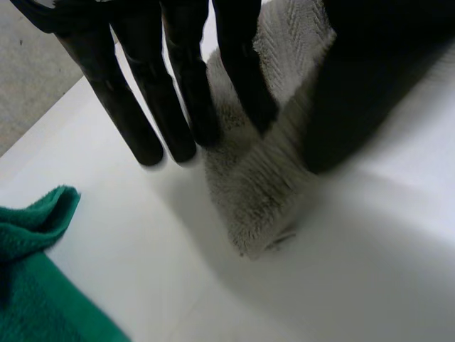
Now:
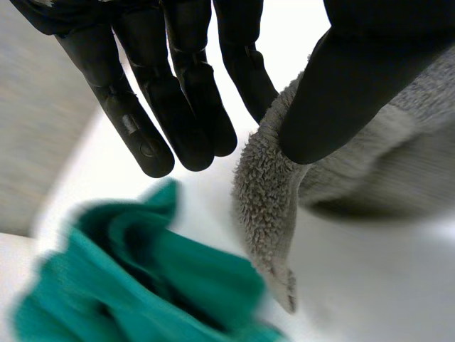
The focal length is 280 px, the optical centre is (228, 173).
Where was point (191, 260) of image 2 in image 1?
[44, 299]
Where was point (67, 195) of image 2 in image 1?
out of view
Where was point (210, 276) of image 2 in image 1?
[50, 330]
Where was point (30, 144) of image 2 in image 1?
out of view
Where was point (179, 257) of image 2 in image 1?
[34, 292]
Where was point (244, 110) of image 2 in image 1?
hidden
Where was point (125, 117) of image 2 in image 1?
moved
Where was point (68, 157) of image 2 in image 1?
[1, 150]
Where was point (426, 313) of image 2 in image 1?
out of view
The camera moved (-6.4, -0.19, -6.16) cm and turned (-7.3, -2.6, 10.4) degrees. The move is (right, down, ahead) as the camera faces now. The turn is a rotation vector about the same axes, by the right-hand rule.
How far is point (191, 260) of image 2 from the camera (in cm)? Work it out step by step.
Same point in image 1: (44, 299)
Lens distortion: small
Without the rotation = (44, 299) rotated by (7.3, 2.6, -10.4) degrees = (91, 283)
Parallax in x = 91 - 191 = -100 px
Pixels from centre = 91 - 228 = -137 px
Depth = (focal length · move right - pixels from centre · move ahead) / parallax = (280 · (-6.4) - (-137) · (-6.16)) / (-100) = (-1792 - 843.92) / (-100) = -2635.92 / (-100) = 26.4 cm
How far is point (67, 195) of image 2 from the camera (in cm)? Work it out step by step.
Same point in image 1: out of view, so can't triangulate
Depth ≈ 53.7 cm
